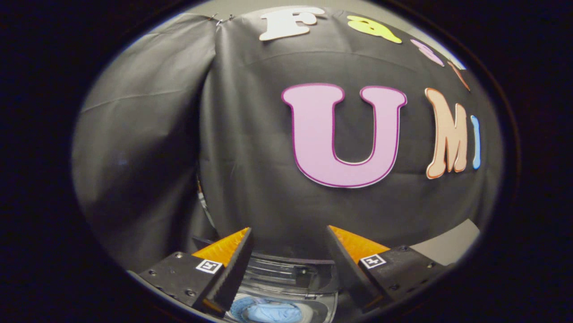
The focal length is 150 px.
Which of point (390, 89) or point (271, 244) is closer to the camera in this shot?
point (390, 89)

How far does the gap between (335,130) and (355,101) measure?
9.1cm

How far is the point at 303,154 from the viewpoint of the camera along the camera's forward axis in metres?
0.318

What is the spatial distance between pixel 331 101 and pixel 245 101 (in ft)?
0.672

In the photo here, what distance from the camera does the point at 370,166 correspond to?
0.960 ft

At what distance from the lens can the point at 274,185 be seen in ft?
1.160

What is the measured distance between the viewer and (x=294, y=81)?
0.288 metres

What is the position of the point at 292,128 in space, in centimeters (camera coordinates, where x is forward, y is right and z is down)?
(31.6, 0.7, -10.0)

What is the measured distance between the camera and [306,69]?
272 mm

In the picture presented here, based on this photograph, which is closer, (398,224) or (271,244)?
(398,224)

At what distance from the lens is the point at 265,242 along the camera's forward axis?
39.2 cm

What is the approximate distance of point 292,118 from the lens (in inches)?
12.09

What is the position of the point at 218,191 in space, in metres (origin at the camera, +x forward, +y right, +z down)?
(0.393, -0.209, 0.082)

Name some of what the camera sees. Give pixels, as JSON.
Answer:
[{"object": "washing machine", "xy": [286, 278]}]

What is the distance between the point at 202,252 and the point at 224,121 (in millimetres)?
346

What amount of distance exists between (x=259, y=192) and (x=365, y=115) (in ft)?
1.082

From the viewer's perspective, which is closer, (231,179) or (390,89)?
(390,89)

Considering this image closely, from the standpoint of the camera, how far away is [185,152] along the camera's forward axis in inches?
14.35
